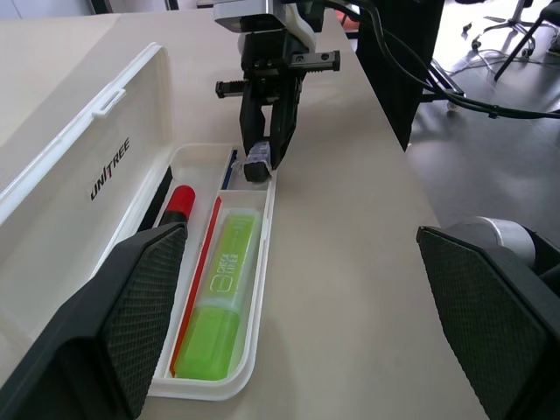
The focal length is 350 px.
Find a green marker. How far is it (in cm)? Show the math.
Position in the image: (224, 288)
Edges: (200, 289), (243, 300)
Size in pixels = √((243 - 200)² + (300 - 289)²) = 44 px
Actual size ≈ 2.5 cm
Depth = focal length · actual size / size in pixels = 350 · 2.5 / 44 = 19.9 cm
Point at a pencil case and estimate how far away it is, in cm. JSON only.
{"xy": [105, 166], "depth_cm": 19.4}
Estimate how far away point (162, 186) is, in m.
0.266
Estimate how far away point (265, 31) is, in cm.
25.5
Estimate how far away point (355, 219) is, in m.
0.246
